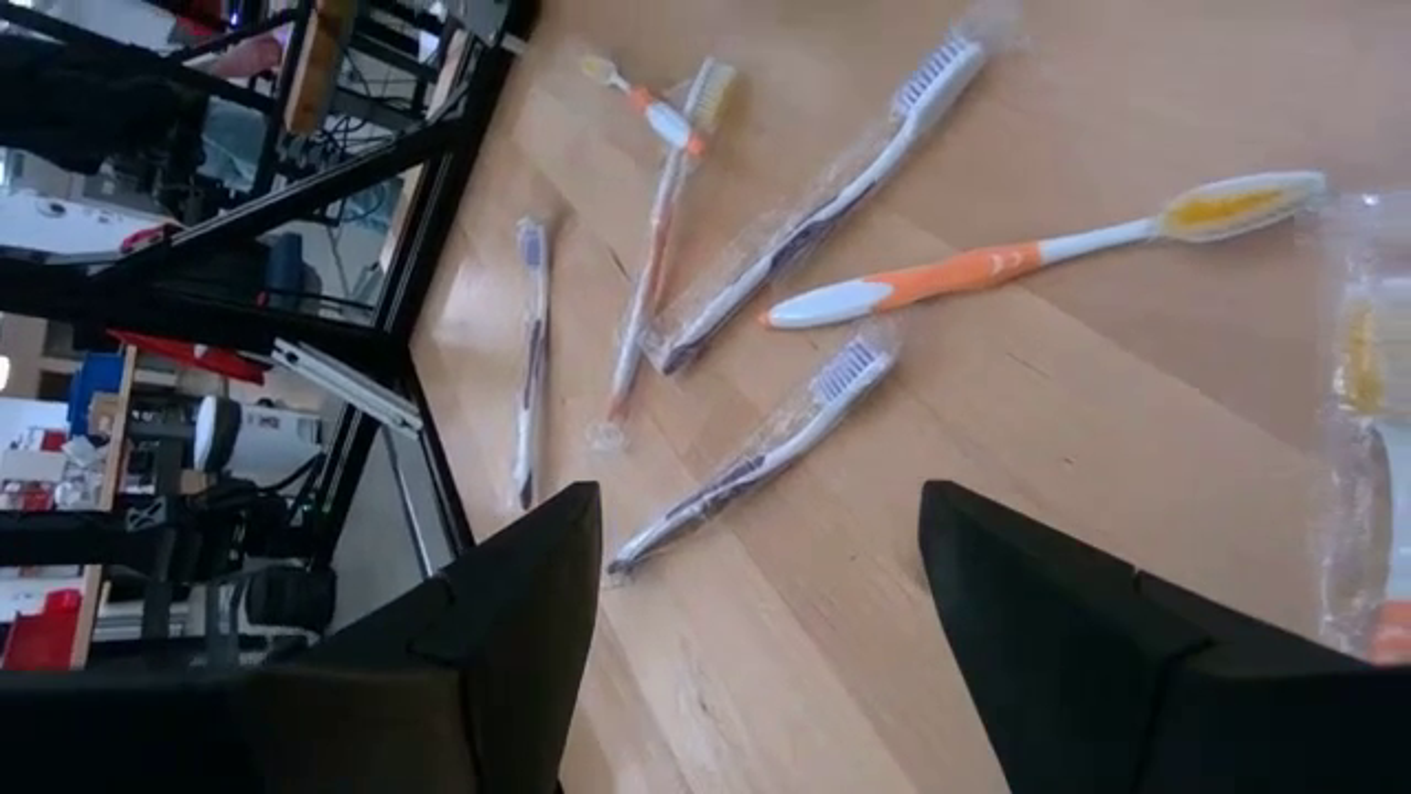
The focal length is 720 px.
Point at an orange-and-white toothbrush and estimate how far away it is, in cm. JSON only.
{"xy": [1226, 208], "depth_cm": 16.6}
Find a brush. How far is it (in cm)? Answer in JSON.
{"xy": [854, 371], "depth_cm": 24.9}
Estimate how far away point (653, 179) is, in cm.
38.7
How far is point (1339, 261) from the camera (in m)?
0.16
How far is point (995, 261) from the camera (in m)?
0.22
